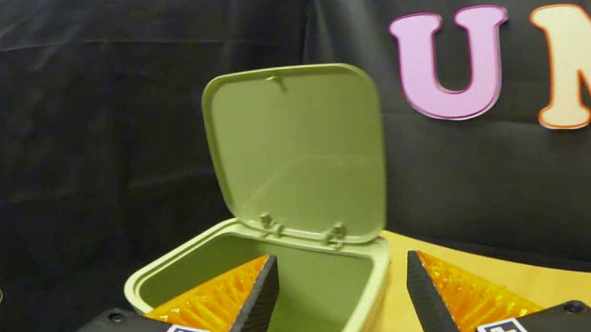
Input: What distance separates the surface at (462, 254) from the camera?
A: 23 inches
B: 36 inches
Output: A
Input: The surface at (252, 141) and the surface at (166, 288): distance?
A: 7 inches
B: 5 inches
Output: A
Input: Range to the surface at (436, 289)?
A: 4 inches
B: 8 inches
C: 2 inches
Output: A
